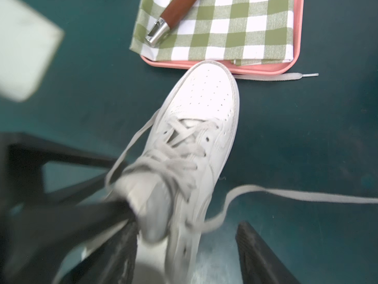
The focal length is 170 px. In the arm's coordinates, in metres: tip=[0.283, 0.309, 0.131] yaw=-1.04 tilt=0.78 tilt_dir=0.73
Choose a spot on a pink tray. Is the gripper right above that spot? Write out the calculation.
Pink tray: pixel (298, 27)
Where the gripper would land: (201, 211)
Offset right in the image: about 0.131 m
Offset up in the image: about 0.209 m
Image right, in the arm's axes = (cos(yaw), sin(yaw)) = (cos(-1.04), sin(-1.04)) = (0.506, -0.862)
Image up, in the arm's axes = (-sin(yaw), cos(yaw)) = (0.862, 0.506)
Move = offset right * image right + offset up * image up = 0.131 * (0.506, -0.862) + 0.209 * (0.862, 0.506) = (0.246, -0.007) m
Target = tip + move = (0.283, 0.309) + (0.246, -0.007) = (0.529, 0.302) m
Distance to move = sqrt(0.246^2 + (-0.007)^2) = 0.246 m
Lined up (within 0.02 m)? 0.246 >= 0.02, so no
